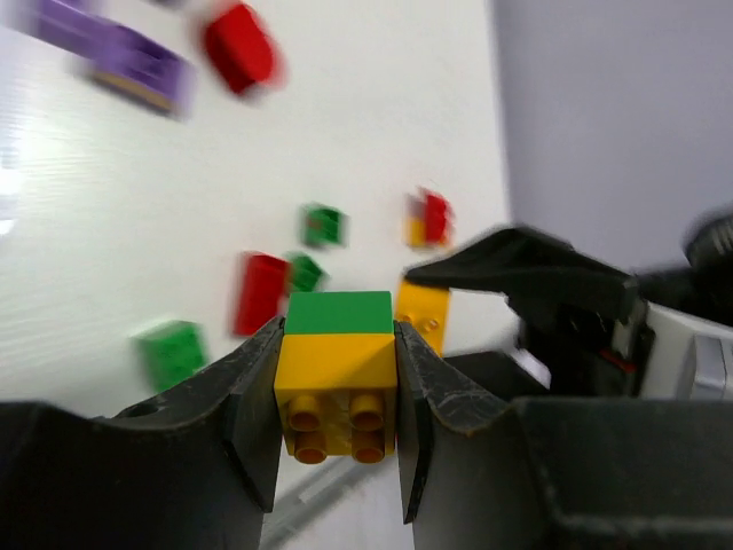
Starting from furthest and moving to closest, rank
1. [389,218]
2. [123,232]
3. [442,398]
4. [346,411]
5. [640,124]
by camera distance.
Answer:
[640,124] → [389,218] → [123,232] → [346,411] → [442,398]

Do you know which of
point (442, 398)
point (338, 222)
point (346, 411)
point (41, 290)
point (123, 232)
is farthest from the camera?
point (338, 222)

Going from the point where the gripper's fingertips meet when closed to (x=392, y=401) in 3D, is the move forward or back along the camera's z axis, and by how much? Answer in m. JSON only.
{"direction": "back", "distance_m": 0.031}

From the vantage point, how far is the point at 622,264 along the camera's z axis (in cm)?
71.3

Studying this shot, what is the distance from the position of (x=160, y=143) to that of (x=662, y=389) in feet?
1.09

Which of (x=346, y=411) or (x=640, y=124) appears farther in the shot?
(x=640, y=124)

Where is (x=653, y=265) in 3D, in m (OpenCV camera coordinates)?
(0.456, -0.022, 0.688)

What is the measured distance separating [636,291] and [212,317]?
0.896ft

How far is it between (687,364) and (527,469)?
215 millimetres

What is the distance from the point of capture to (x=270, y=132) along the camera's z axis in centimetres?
37.4

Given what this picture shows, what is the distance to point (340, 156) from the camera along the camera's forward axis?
437mm

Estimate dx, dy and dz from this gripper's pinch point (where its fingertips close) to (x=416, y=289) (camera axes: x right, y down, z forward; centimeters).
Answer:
(4.0, -1.1, 12.2)

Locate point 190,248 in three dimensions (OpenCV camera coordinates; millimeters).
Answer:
(-121, -23, 324)

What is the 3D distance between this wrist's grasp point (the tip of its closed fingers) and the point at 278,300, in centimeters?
21.7

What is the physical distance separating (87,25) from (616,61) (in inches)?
27.78

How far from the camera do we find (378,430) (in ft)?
0.41

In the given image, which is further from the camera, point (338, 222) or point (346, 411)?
point (338, 222)

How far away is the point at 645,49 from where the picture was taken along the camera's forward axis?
25.32 inches

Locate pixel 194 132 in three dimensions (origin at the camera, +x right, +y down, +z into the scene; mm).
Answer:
(-118, -106, 323)

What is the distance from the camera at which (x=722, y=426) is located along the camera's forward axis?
3.2cm

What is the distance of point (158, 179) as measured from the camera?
11.99 inches

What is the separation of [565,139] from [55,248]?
0.73 metres

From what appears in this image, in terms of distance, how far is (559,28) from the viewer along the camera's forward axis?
707 millimetres

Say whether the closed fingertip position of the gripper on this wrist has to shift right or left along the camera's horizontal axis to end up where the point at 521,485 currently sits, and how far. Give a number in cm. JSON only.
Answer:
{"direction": "right", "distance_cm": 1.9}

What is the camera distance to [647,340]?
224 millimetres

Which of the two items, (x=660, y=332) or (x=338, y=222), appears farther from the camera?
(x=338, y=222)

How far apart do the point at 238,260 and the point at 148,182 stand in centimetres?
8.7
